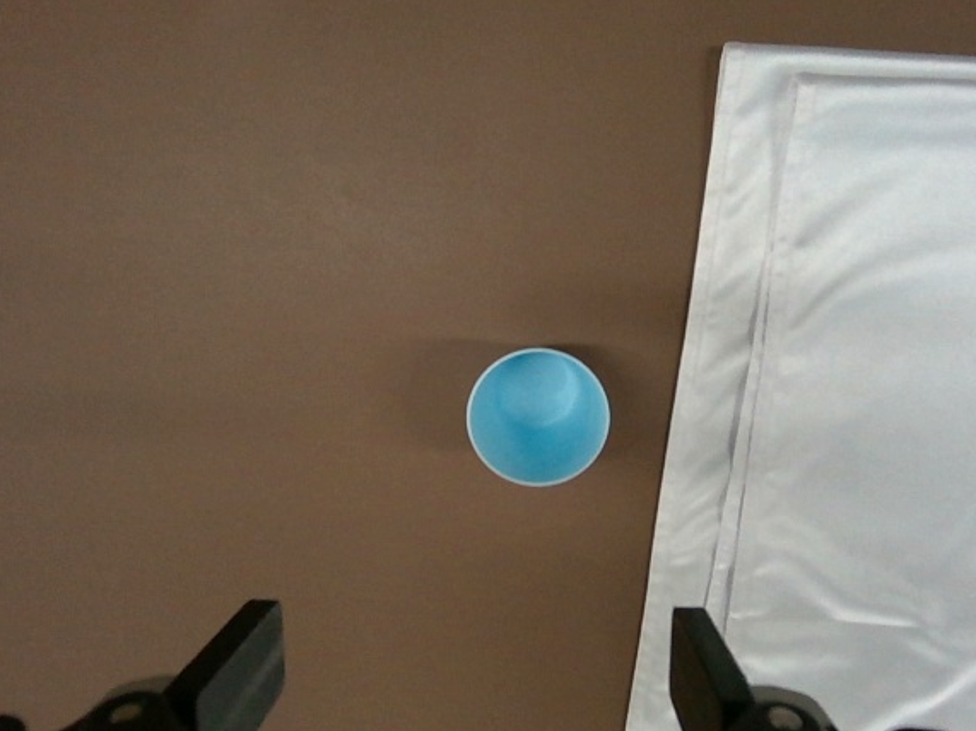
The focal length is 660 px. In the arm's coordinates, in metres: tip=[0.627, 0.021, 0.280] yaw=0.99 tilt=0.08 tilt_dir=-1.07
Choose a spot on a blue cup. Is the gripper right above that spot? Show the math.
Blue cup: at (539, 405)
Spot straight below the gripper: (519, 415)
Gap right in the image ≈ 0.013 m
Gap up in the image ≈ 0.006 m
Image right, in the arm's axes = (cos(yaw), sin(yaw)) = (cos(0.99), sin(0.99)) = (0.549, 0.836)
Image up, in the arm's axes = (-sin(yaw), cos(yaw)) = (-0.836, 0.549)
Move = gap right * image right + gap up * image up = 0.013 * (0.549, 0.836) + 0.006 * (-0.836, 0.549) = (0.002, 0.014) m
Target = tip + move = (0.627, 0.021) + (0.002, 0.014) = (0.629, 0.035) m
Distance to move = sqrt(0.002^2 + 0.014^2) = 0.014 m
Lined up (within 0.02 m)? 0.014 < 0.02, so yes
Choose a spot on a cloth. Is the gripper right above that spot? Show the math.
Cloth: at (862, 485)
Spot straight below the gripper: (519, 415)
Gap right in the image ≈ 0.228 m
Gap up in the image ≈ -0.052 m
Image right, in the arm's axes = (cos(yaw), sin(yaw)) = (cos(0.99), sin(0.99)) = (0.549, 0.836)
Image up, in the arm's axes = (-sin(yaw), cos(yaw)) = (-0.836, 0.549)
Move = gap right * image right + gap up * image up = 0.228 * (0.549, 0.836) + (-0.052) * (-0.836, 0.549) = (0.169, 0.162) m
Target = tip + move = (0.627, 0.021) + (0.169, 0.162) = (0.796, 0.183) m
Distance to move = sqrt(0.169^2 + 0.162^2) = 0.234 m
Lined up (within 0.02 m)? 0.234 >= 0.02, so no
